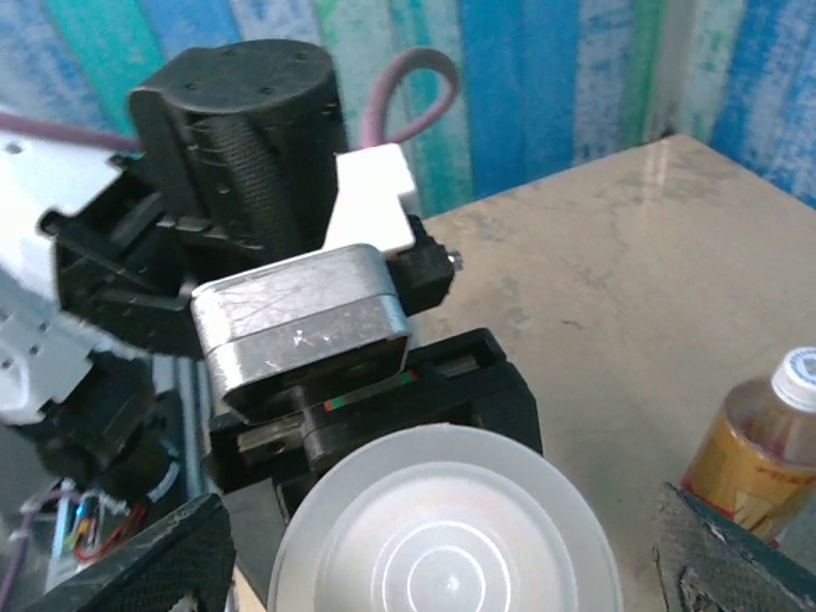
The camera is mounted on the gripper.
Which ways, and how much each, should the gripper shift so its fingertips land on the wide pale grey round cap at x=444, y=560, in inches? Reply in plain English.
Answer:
The three-part move needed to put the fingertips on the wide pale grey round cap at x=444, y=560 is 0.0 inches right, 0.3 inches down and 0.1 inches back.
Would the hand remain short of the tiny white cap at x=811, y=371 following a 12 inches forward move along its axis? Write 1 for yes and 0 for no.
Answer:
0
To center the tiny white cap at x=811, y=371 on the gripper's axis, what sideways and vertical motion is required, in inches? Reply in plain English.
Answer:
In the gripper frame, pointing the fingers straight at the tiny white cap at x=811, y=371 calls for a shift of 7.3 inches right and 2.8 inches down.
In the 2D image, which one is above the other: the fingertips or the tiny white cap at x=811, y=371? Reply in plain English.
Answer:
In the 2D image, the tiny white cap at x=811, y=371 is above the fingertips.
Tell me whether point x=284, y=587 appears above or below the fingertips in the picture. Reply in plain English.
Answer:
In the picture, point x=284, y=587 is below the fingertips.
